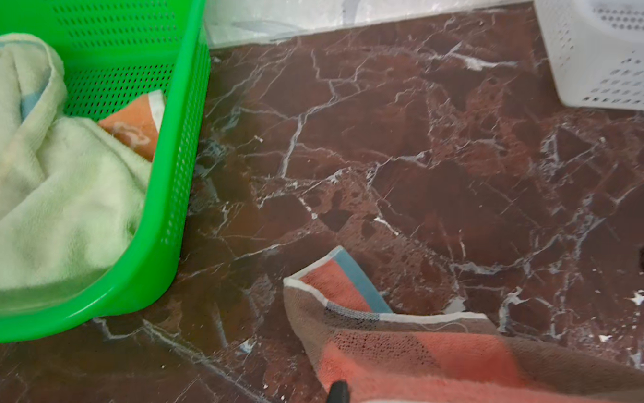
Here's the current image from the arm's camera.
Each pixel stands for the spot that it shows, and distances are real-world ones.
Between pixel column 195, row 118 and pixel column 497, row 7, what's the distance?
Roughly 430 millimeters.

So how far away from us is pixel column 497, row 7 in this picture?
The camera is 449 millimeters from pixel column 497, row 7.

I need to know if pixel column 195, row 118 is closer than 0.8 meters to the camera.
yes

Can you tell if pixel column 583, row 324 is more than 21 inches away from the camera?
no

